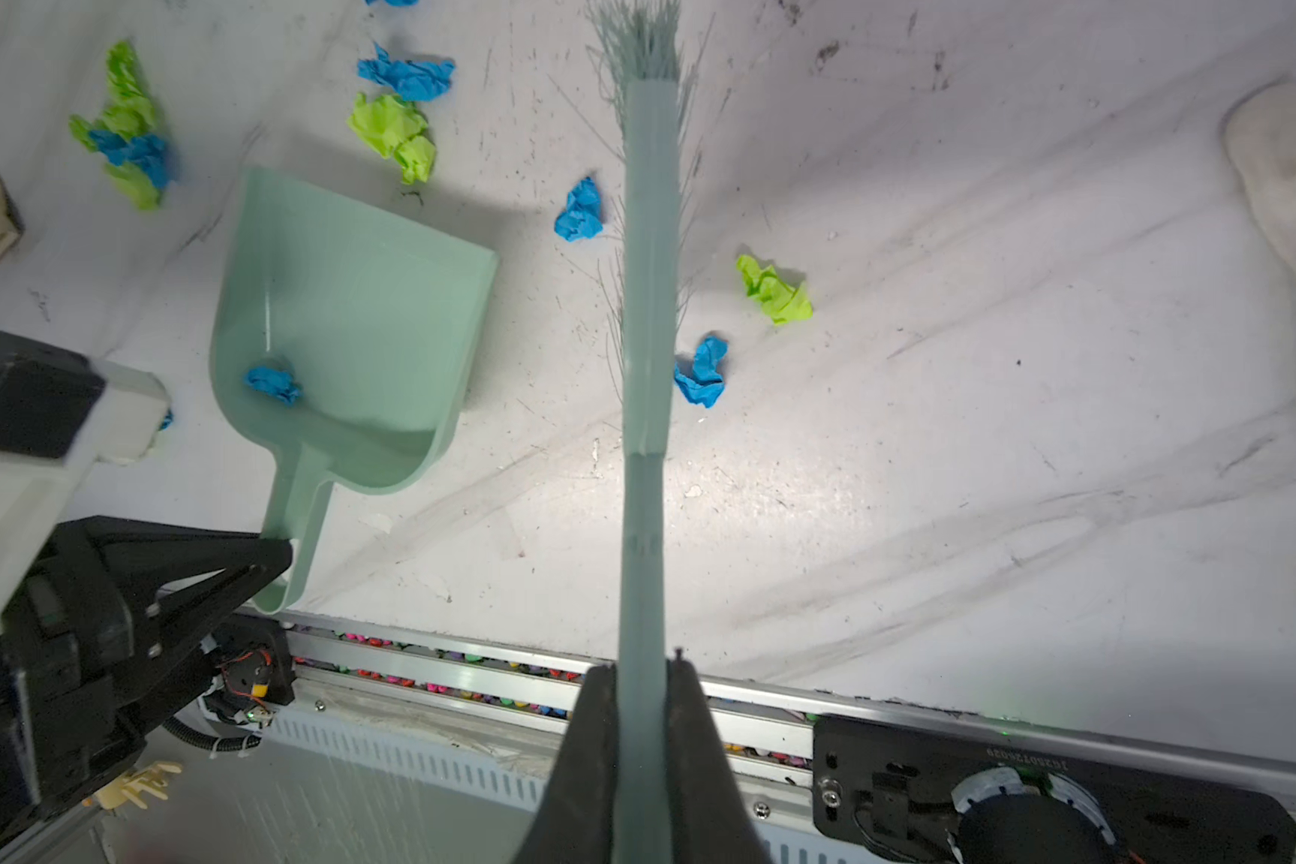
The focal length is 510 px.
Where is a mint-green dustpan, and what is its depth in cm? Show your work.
Position in the image: (352, 296)
Endpoints: (271, 613), (375, 208)
Apparent size = √((375 − 271)² + (613 − 208)²) = 418 px
Actual size ≈ 20.5 cm
Depth = focal length × actual size ÷ apparent size = 510 × 20.5 ÷ 418 = 25.0 cm
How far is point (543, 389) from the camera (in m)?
0.286
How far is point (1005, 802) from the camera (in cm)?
25.0
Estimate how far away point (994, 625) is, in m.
0.243
